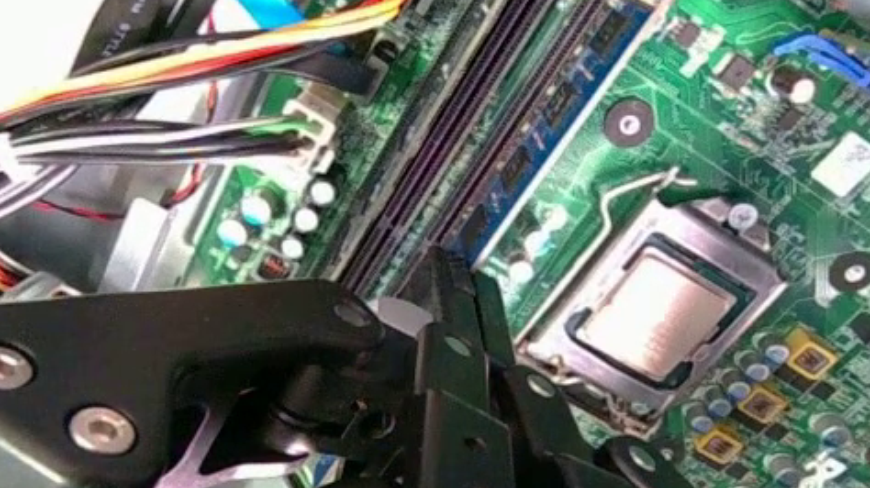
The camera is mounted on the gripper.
Query: Would nudging the camera rightward bring the processor socket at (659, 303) closer to the middle of the view?
Result: yes
Query: Which half of the photo, right or left, would you crop off to get rid of the processor socket?
Result: right
